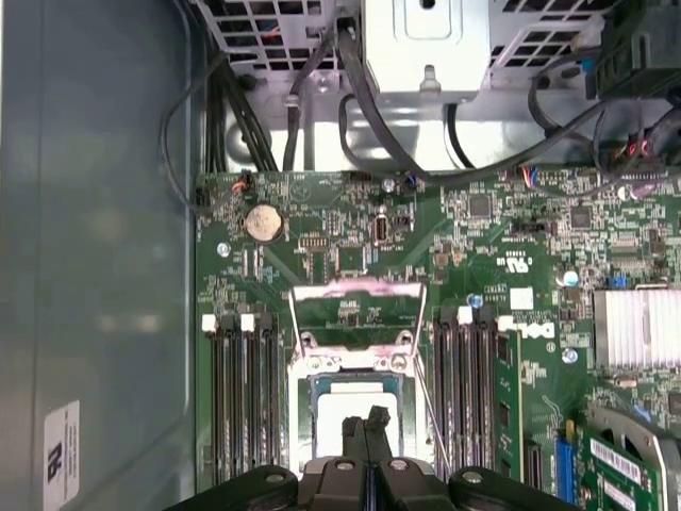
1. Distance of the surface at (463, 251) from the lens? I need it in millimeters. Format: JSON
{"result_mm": 241}
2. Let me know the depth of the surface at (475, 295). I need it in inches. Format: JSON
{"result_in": 9.4}
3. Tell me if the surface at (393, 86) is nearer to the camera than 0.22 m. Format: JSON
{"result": true}
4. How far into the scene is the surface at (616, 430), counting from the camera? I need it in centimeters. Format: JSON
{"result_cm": 19.4}
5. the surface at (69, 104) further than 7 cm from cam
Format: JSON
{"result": true}
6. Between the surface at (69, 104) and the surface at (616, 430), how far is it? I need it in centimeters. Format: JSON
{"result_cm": 25.8}
